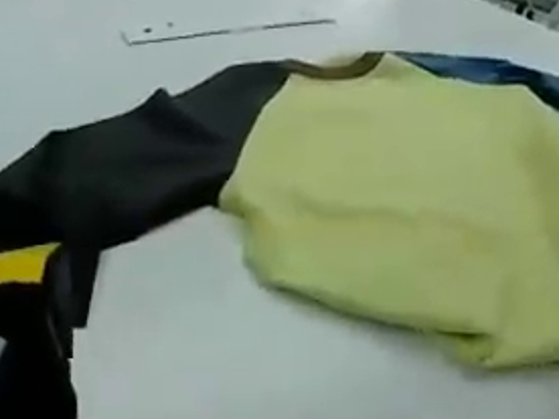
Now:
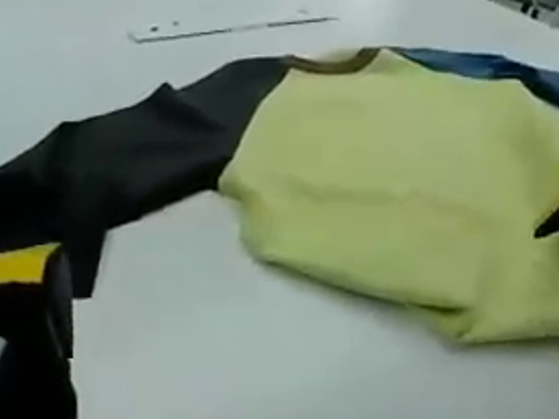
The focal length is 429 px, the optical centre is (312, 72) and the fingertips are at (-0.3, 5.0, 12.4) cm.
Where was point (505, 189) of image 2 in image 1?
[517, 202]
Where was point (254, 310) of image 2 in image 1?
[258, 333]
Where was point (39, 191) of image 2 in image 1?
[26, 207]
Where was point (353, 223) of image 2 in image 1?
[363, 242]
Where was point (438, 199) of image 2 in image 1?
[449, 217]
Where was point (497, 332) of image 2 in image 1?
[518, 357]
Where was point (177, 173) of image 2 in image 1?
[175, 188]
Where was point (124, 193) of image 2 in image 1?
[118, 210]
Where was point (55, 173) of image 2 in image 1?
[43, 187]
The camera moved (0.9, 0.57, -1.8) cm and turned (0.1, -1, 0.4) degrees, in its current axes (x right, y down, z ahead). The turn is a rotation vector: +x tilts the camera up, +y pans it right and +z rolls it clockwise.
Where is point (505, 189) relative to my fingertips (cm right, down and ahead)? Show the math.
In image 1: (517, 202)
Lens distortion: too large to triangulate
Depth by eye ≈ 29.3 cm
Right of the camera ≈ 14.6 cm
Down from the camera ≈ 8.8 cm
From the fingertips = (right, down, depth) - fingertips = (14.6, 8.8, 29.3) - (-0.3, 5.0, 12.4) = (14.9, 3.8, 16.9) cm
If I closed now, would that point be between the fingertips? no
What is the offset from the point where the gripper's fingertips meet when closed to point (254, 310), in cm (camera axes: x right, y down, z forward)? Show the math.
In image 1: (258, 333)
Lens distortion: too large to triangulate
Depth by eye ≈ 19.0 cm
Right of the camera ≈ -2.9 cm
Down from the camera ≈ 11.9 cm
From the fingertips = (right, down, depth) - fingertips = (-2.9, 11.9, 19.0) - (-0.3, 5.0, 12.4) = (-2.6, 6.9, 6.6) cm
If I closed now, would that point be between the fingertips? no
